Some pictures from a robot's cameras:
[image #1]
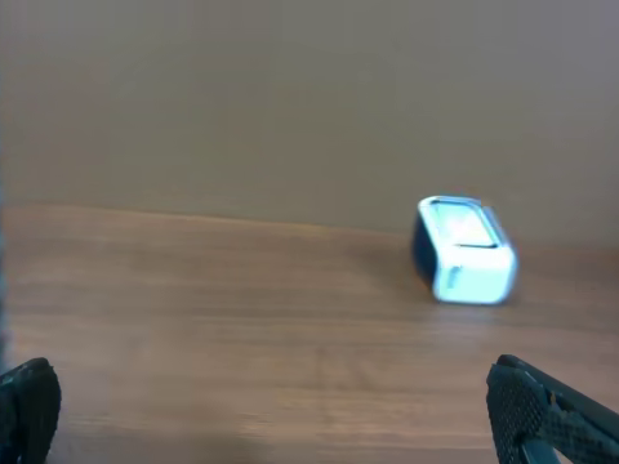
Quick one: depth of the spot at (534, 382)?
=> 8.1 centimeters.
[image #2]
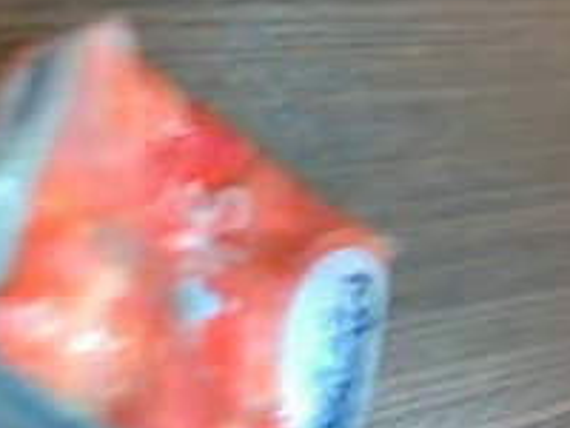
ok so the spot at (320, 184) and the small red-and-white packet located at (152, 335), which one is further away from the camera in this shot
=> The spot at (320, 184).
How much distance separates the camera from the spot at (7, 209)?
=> 11.3 centimeters.
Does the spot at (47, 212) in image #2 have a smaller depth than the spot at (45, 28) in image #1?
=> Yes.
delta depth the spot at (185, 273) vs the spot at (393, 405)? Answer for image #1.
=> 13.0 centimeters.
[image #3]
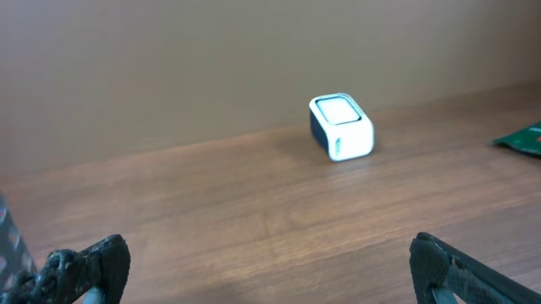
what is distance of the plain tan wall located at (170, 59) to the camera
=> 53.3 centimeters.
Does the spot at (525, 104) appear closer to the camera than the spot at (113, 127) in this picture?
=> No.
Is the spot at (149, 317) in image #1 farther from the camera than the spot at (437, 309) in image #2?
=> Yes.
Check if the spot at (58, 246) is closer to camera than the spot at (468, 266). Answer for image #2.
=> Yes.
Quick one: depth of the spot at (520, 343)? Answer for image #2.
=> 22.3 centimeters.
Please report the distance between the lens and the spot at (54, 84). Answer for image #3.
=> 50.3 centimeters.
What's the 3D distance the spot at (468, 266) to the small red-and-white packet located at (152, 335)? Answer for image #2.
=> 10.3 centimeters.
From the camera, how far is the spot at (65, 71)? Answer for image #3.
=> 49.8 centimeters.
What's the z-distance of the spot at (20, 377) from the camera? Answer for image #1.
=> 7.8 centimeters.
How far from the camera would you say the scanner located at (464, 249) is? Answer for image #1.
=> 48.3 centimeters.
